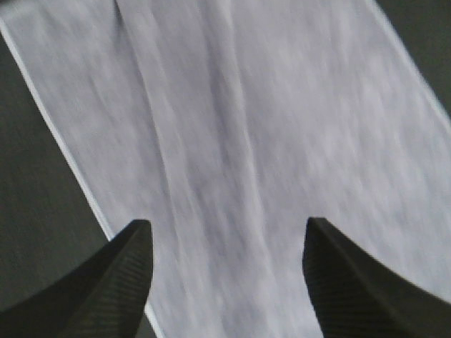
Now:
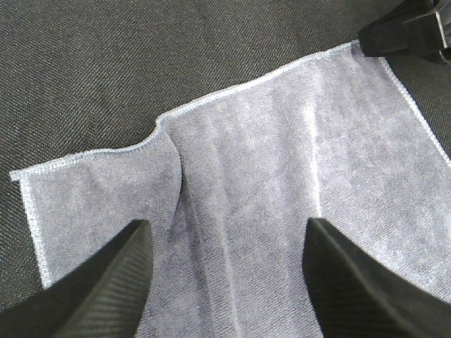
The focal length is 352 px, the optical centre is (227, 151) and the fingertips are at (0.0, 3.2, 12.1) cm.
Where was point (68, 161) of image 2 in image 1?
[28, 3]
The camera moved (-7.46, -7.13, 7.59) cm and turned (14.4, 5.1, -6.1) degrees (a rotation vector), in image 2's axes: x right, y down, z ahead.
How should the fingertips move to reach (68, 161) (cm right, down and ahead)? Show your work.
Same point in image 1: (28, 3)
Lens distortion: small
Corrected for the turn = (28, 3) rotated by (-14.4, -5.1, 6.1) degrees = (14, 73)
Parallax in y = 73 - 161 = -88 px
Pixels from centre = 73 - 151 = -78 px
Depth = (focal length · move down - pixels from centre · move ahead) / parallax = (352 · (-7.13) - (-78) · 7.59) / (-88) = (-2509.76 - (-592.02)) / (-88) = -1917.74 / (-88) = 21.8 cm
Right of the camera = (x - centre x) · depth / focal length = (68 - 227) · 21.8 / 352 = -9.8 cm
Down from the camera = (y - centre y) · depth / focal length = (161 - 151) · 21.8 / 352 = 0.6 cm
Offset = (right, down, depth) - fingertips = (-9.8, 0.6, 21.8) - (0.0, 3.2, 12.1) = (-9.8, -2.6, 9.7) cm
If I closed now, would that point be between the fingertips? no
